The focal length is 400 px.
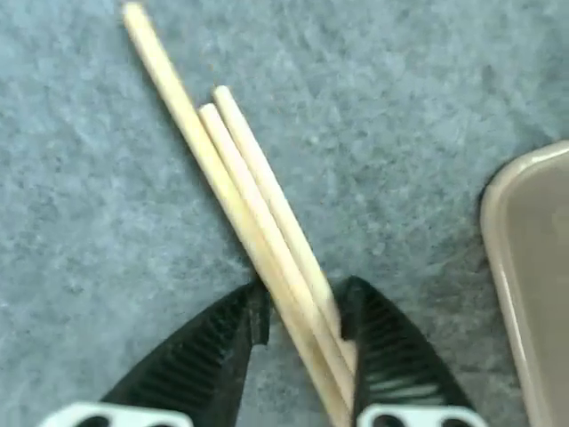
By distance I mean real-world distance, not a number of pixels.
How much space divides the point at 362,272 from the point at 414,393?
4.5 cm

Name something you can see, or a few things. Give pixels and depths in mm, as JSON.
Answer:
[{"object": "loose chopsticks", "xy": [249, 195], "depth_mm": 109}, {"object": "basket", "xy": [532, 267], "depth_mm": 116}]

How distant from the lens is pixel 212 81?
0.107 metres

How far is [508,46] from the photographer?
4.45 inches

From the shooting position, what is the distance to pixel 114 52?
0.103 metres

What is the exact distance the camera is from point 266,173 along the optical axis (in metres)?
0.110

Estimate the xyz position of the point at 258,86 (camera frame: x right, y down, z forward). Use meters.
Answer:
(-0.010, -0.034, 0.108)

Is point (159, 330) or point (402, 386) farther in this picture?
point (159, 330)

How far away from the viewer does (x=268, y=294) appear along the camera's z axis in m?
0.118

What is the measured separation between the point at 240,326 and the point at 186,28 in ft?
0.254

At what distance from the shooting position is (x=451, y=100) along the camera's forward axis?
11.4cm

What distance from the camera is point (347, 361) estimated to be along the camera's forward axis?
12.1 centimetres

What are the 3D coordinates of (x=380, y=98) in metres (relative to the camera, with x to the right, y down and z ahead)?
(0.024, -0.032, 0.112)

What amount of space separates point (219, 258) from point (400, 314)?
53 mm

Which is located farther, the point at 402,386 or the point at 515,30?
the point at 515,30

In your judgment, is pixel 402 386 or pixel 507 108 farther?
pixel 507 108

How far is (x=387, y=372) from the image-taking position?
0.282 ft
